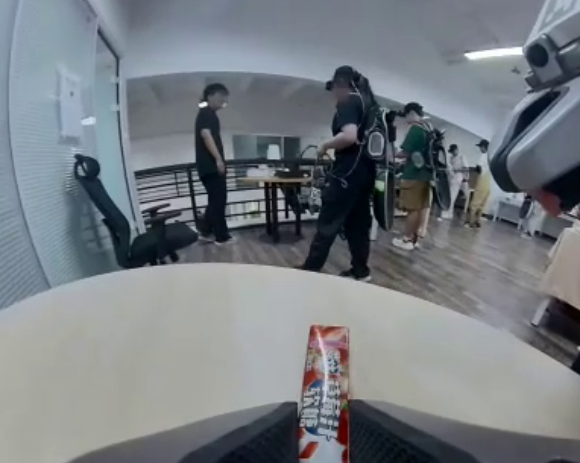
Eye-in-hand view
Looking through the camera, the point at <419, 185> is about two hundred fifteen centimetres away.
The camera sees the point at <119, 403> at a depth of eleven centimetres.
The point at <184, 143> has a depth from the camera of three hundred thirty-two centimetres.
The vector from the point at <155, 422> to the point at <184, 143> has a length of three hundred eighty centimetres.
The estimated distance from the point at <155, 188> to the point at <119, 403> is three hundred forty-three centimetres.
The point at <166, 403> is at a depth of twelve centimetres.
